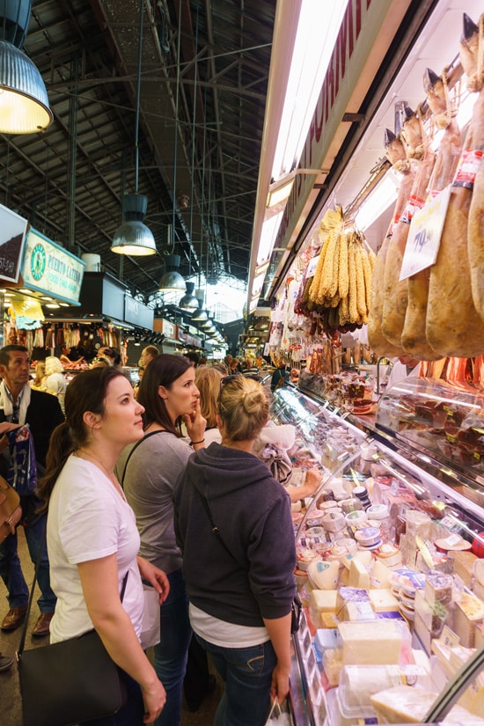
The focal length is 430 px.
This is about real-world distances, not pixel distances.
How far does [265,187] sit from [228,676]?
256 centimetres

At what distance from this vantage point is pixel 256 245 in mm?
4531

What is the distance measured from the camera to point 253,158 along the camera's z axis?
1170cm

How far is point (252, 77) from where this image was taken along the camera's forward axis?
27.8ft

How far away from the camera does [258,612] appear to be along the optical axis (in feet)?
5.45

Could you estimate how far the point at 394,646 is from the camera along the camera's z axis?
1.34 m

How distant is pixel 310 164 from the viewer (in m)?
2.75

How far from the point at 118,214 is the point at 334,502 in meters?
16.8

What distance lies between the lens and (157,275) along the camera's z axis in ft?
98.2

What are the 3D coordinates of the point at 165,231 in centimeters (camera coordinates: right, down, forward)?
(-369, -636, 2078)

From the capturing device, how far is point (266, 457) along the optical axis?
253 cm

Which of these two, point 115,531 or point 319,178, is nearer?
point 115,531

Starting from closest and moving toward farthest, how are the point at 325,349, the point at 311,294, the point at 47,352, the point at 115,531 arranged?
1. the point at 115,531
2. the point at 311,294
3. the point at 325,349
4. the point at 47,352

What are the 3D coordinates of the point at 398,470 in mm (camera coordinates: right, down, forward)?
(742, 510, 2035)

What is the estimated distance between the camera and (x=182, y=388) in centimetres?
240

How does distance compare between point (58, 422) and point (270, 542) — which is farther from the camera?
point (58, 422)

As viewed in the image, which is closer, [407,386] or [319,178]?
[407,386]

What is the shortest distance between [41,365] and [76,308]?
118 centimetres

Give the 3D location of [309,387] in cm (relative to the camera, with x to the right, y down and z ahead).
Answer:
(76, 28, 481)

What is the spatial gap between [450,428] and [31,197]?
1444 centimetres

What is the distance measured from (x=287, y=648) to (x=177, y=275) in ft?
27.4

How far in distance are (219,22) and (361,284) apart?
6909 mm

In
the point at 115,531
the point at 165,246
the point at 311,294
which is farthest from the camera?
the point at 165,246
